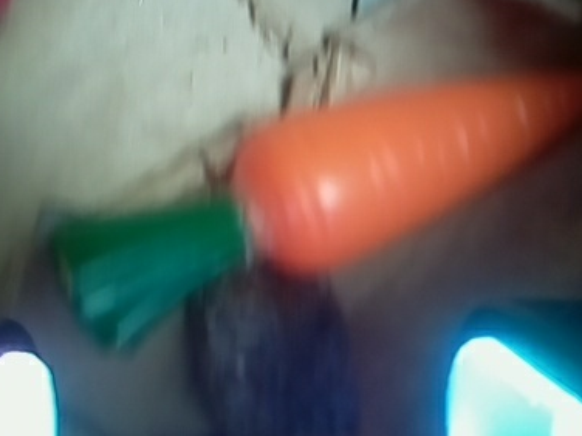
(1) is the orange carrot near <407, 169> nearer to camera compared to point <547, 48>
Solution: Yes.
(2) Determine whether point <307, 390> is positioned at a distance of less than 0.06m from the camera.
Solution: No.
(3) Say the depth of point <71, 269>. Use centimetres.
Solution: 7.3cm.
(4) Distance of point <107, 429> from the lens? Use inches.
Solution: 3.9in.
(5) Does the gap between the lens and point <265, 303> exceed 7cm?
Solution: Yes.
